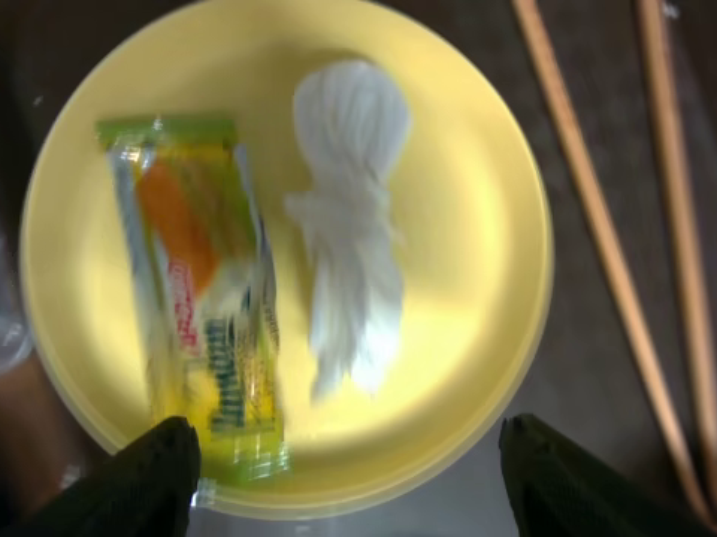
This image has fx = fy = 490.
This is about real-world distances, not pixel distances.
Determine the distance from the spot at (159, 473) to the spot at (598, 291). Answer in a sentence.
The distance from the spot at (159, 473) to the spot at (598, 291) is 18.3 centimeters.
Determine the distance from the spot at (687, 299) to the spot at (348, 464). Answer in a sentence.
The distance from the spot at (687, 299) to the spot at (348, 464) is 15.7 centimeters.
Determine the distance from the spot at (318, 134) to the spot at (63, 133). Answer in a sentence.
The distance from the spot at (318, 134) to the spot at (63, 133) is 8.7 centimeters.
What's the distance from my viewpoint to the spot at (348, 464)? Answer in a sentence.
The distance from the camera to the spot at (348, 464) is 18.0 centimeters.
The spot at (159, 473) vs the spot at (318, 134): is the first one nearer the camera?
yes
Are the camera and the spot at (687, 299) less than 48 centimeters apart?
yes
Estimate how far from the lens the spot at (598, 291) is. Answer in a sentence.
In this image, the depth of the spot at (598, 291) is roughly 20.3 centimeters.
Does the spot at (63, 133) fall at a range of less than 35 centimeters from the camera?
yes
